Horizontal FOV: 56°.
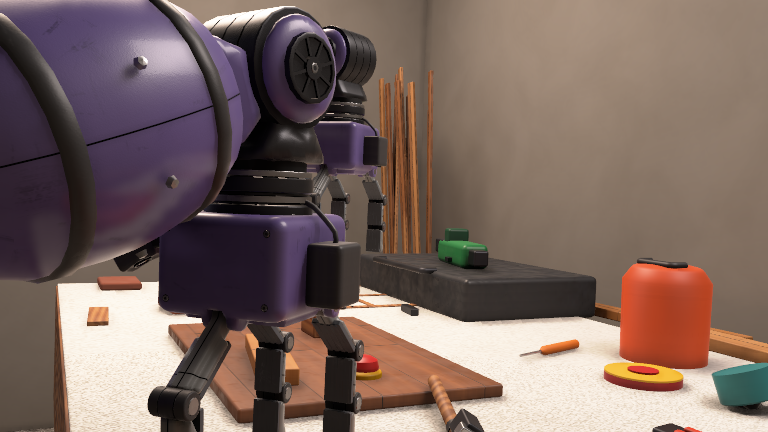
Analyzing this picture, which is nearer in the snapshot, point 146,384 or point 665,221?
point 146,384

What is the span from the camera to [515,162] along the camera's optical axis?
315.7 centimetres

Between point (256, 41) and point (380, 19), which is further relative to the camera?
point (380, 19)

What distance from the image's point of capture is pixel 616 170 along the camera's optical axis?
259.5 centimetres

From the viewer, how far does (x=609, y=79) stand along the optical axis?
2636 millimetres

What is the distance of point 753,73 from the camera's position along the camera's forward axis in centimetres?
209.7

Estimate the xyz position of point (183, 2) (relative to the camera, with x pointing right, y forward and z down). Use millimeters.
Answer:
(-943, 3384, -1004)

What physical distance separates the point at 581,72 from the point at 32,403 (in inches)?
107.73

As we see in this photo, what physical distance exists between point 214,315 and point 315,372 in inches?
37.54

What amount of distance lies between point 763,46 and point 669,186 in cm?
51.6

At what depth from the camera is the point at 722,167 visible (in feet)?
7.175

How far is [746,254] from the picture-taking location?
2.106 meters

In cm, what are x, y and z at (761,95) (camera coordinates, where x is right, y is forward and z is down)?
(108.7, 207.2, -34.7)

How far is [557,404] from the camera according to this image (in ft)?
4.120

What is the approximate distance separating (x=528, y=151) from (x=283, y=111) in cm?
276.9

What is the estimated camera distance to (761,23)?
2076mm

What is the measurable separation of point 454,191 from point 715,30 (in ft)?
5.316

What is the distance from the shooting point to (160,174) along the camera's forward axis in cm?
29.9

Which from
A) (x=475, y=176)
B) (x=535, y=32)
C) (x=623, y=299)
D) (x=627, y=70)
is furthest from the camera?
(x=475, y=176)

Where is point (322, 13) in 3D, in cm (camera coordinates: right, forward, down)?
(-31.4, 367.6, -103.5)

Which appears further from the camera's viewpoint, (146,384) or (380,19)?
(380,19)

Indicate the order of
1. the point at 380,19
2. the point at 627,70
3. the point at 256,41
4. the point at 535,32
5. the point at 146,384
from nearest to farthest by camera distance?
the point at 256,41 < the point at 146,384 < the point at 627,70 < the point at 535,32 < the point at 380,19

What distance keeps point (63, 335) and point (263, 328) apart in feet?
4.455
